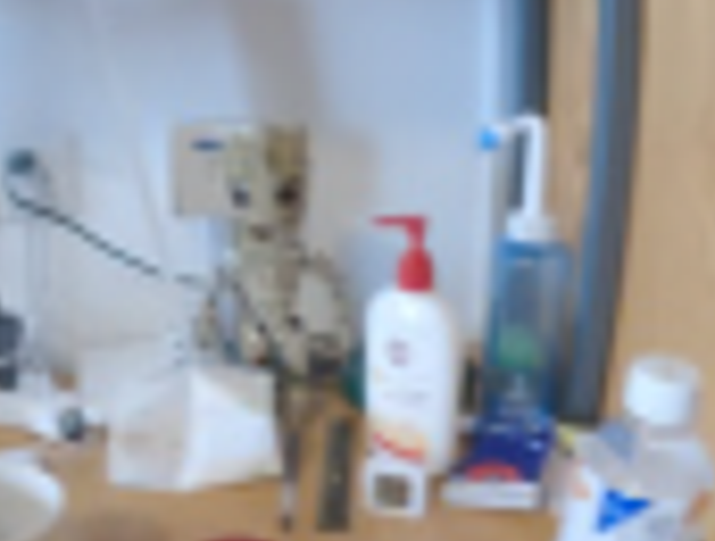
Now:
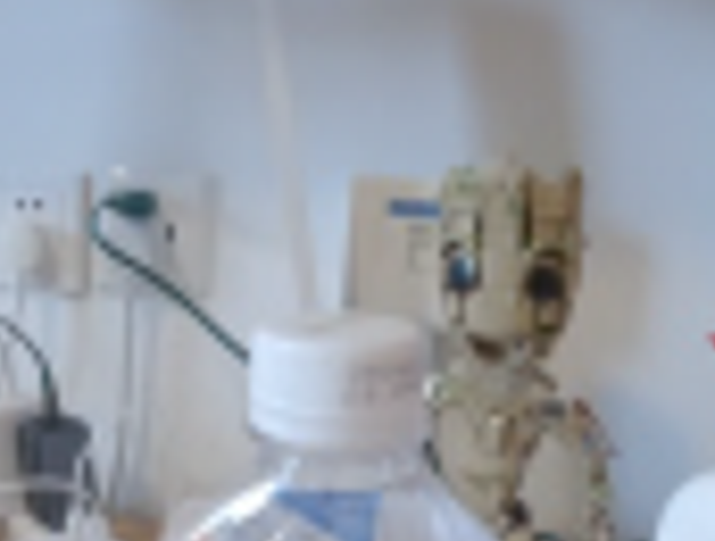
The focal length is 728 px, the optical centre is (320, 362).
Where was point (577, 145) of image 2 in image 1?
[319, 80]
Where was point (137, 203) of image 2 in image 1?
[22, 161]
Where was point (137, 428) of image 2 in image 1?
[44, 312]
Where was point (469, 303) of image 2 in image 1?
[246, 209]
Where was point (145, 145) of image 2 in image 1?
[23, 118]
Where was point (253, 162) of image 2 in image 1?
[99, 121]
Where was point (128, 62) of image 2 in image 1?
[2, 62]
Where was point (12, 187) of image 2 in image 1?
out of view
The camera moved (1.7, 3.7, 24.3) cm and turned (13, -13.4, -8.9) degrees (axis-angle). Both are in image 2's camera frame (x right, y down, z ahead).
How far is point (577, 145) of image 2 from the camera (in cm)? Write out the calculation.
Same point in image 1: (319, 80)
Lens distortion: too large to triangulate
Depth ≈ 42.2 cm
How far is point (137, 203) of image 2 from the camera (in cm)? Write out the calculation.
Same point in image 1: (22, 161)
Lens distortion: too large to triangulate
Depth ≈ 45.8 cm
